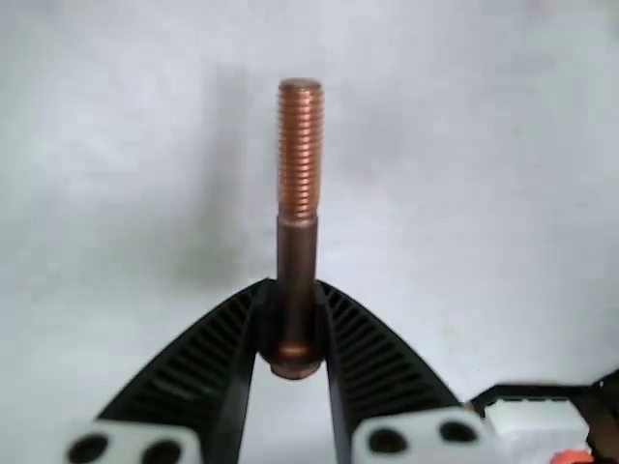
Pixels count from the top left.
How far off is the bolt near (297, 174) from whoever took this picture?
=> I'd say 0.104 meters.
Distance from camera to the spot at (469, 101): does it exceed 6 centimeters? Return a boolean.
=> true
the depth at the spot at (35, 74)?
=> Close to 0.103 meters.
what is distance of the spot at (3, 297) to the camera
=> 0.142 meters or so.
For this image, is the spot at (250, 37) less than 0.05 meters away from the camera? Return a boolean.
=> false
